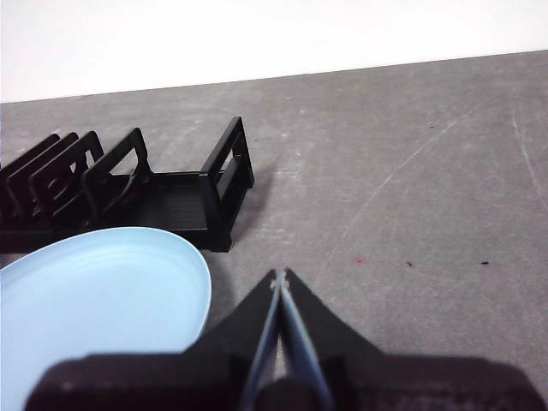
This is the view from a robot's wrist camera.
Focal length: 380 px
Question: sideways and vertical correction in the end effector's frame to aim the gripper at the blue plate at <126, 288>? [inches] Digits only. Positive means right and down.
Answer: (-4.9, 4.1)

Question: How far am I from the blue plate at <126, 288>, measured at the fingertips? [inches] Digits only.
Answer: 9.1

